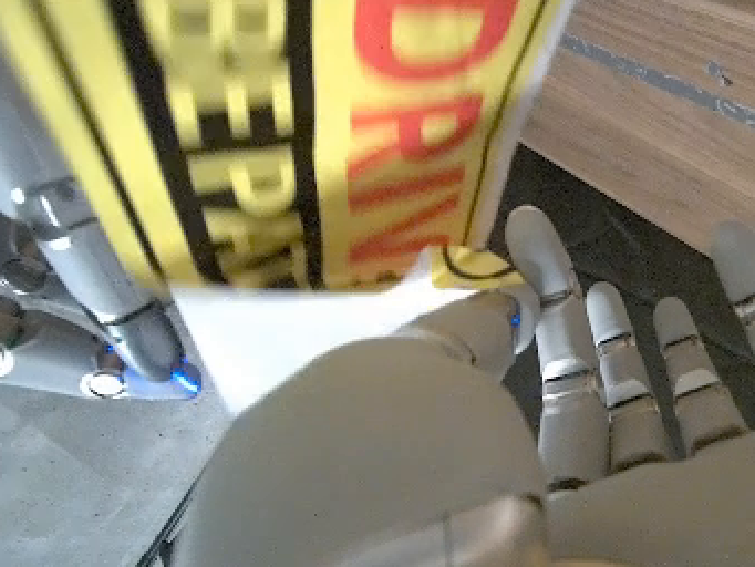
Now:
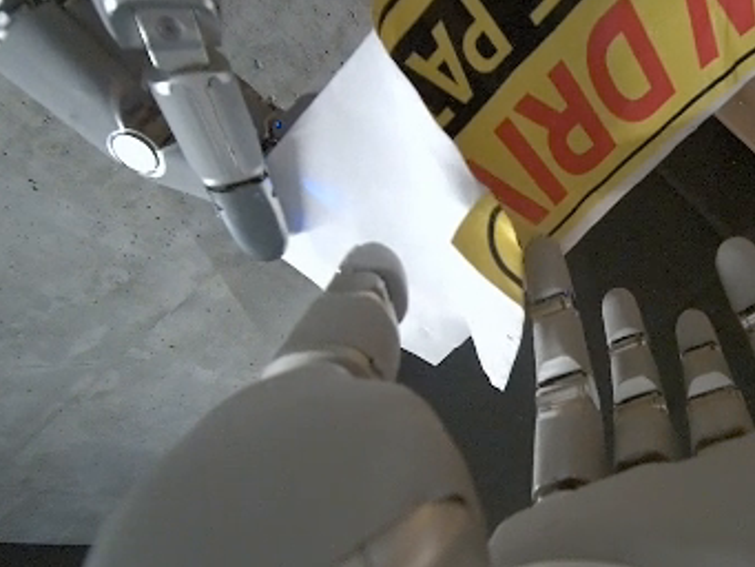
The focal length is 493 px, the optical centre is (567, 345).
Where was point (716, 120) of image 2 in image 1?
[526, 148]
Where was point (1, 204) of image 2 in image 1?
out of view
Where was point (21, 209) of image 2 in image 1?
out of view
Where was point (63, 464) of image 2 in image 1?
out of view
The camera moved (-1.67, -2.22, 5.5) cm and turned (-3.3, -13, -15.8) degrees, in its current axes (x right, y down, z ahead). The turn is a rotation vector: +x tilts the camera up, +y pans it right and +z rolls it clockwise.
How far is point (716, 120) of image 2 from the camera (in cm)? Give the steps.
Same point in image 1: (526, 148)
Lens distortion: small, but non-square pixels can throw off triangulation
Estimated depth ~ 71.5 cm
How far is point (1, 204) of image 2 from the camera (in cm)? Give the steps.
Same point in image 1: out of view, so can't triangulate
Estimated depth ~ 63.1 cm
